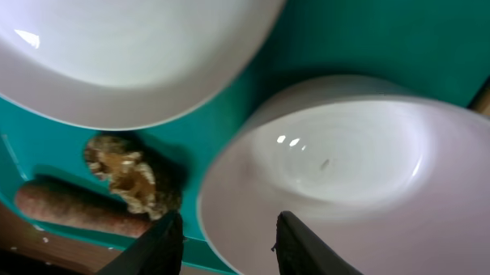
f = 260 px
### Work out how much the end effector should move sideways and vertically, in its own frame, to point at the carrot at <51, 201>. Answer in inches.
left: 4.9, down: 2.0

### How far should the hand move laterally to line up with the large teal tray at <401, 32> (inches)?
right: 2.7

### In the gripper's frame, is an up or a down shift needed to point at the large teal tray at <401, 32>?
up

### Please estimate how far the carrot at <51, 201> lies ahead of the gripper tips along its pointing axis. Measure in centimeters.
7.2

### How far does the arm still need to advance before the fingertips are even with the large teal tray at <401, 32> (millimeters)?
40

